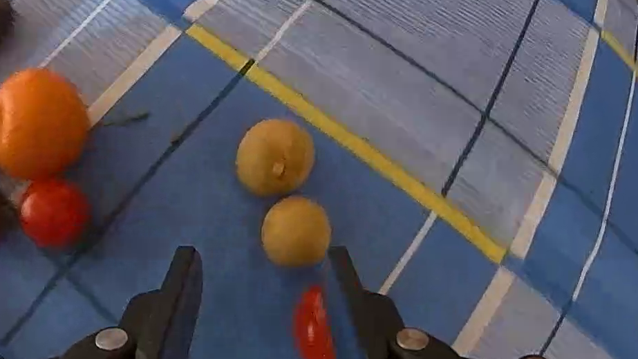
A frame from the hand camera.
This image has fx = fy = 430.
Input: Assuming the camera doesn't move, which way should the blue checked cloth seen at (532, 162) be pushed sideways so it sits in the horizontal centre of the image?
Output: left
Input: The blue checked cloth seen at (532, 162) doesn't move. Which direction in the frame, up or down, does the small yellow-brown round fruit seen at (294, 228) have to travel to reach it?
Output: up
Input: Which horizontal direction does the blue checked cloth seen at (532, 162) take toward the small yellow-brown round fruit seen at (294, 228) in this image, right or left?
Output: left
